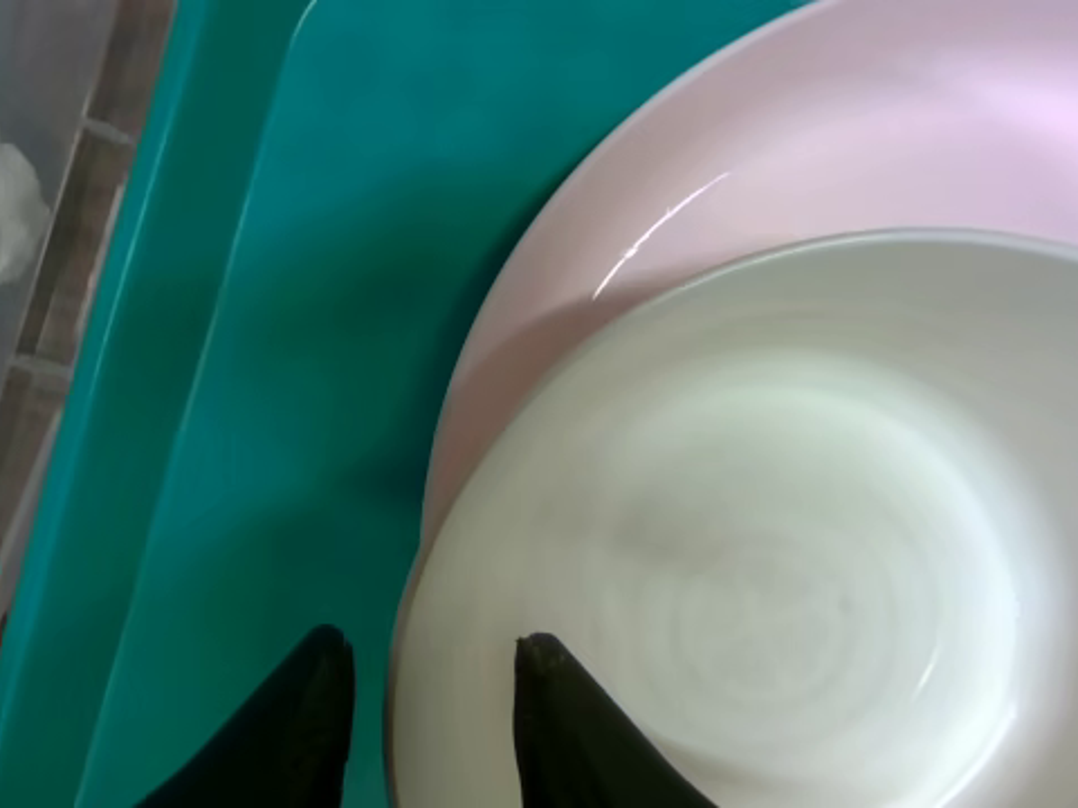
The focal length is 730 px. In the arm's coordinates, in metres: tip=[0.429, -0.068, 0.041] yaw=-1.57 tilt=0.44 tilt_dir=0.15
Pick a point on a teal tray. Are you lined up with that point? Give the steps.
Teal tray: pixel (371, 131)
Going straight down, the gripper lands at: (432, 639)
Error right in the image: about -0.015 m
Error up in the image: about 0.084 m
Image right, in the arm's axes = (cos(yaw), sin(yaw)) = (cos(-1.57), sin(-1.57)) = (0.001, -1.000)
Image up, in the arm's axes = (-sin(yaw), cos(yaw)) = (1.000, 0.001)
Move = error right * image right + error up * image up = -0.015 * (0.001, -1.000) + 0.084 * (1.000, 0.001) = (0.084, 0.015) m
Target = tip + move = (0.429, -0.068) + (0.084, 0.015) = (0.513, -0.053) m
Length of the move = sqrt(0.084^2 + 0.015^2) = 0.085 m
Lined up (within 0.02 m)? 0.085 >= 0.02, so no
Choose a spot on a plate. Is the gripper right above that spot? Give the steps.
Plate: pixel (805, 503)
Going straight down, the gripper lands at: (432, 639)
Error right in the image: about 0.060 m
Error up in the image: about 0.018 m
Image right, in the arm's axes = (cos(yaw), sin(yaw)) = (cos(-1.57), sin(-1.57)) = (0.001, -1.000)
Image up, in the arm's axes = (-sin(yaw), cos(yaw)) = (1.000, 0.001)
Move = error right * image right + error up * image up = 0.060 * (0.001, -1.000) + 0.018 * (1.000, 0.001) = (0.018, -0.060) m
Target = tip + move = (0.429, -0.068) + (0.018, -0.060) = (0.447, -0.128) m
Length of the move = sqrt(0.018^2 + (-0.060)^2) = 0.063 m
Lined up (within 0.02 m)? 0.063 >= 0.02, so no
